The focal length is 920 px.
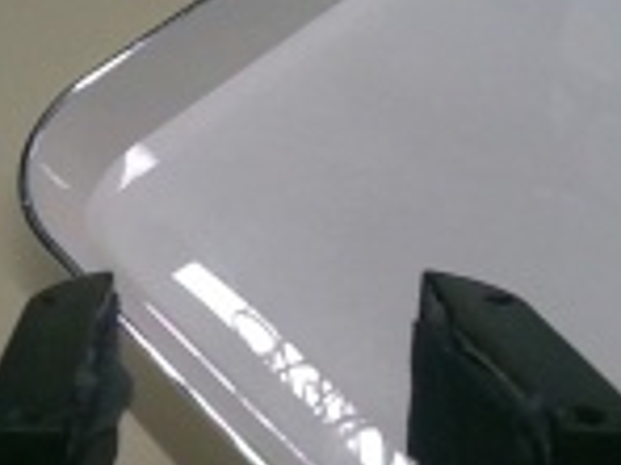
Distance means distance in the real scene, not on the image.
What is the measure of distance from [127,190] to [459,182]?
0.067 m

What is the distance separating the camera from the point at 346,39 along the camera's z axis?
21.2 centimetres

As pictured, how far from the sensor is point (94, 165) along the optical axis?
0.192 meters

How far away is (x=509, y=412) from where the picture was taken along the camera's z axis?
0.257 feet

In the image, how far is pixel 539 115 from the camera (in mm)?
192

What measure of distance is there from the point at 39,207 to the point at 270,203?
1.84 inches

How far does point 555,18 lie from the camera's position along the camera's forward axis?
0.684 feet

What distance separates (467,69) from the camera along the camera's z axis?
202mm

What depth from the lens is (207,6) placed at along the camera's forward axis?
19.6 cm

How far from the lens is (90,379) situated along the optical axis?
8.1 cm

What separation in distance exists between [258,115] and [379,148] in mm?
28

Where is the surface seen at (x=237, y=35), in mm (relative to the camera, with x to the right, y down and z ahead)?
(-17, -43, 204)

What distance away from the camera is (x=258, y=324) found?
0.168 metres

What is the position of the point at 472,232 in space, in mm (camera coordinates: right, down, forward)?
(30, 0, 177)

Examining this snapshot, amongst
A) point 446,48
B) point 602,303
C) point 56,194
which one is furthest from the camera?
point 446,48

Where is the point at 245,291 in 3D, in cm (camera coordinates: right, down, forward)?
(-1.3, 1.1, 17.3)

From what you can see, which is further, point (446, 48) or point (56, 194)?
point (446, 48)

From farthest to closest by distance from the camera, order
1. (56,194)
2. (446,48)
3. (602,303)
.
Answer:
1. (446,48)
2. (56,194)
3. (602,303)

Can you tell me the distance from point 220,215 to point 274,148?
0.066 feet

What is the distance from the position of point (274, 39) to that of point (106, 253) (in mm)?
65

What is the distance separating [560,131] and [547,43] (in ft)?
0.082
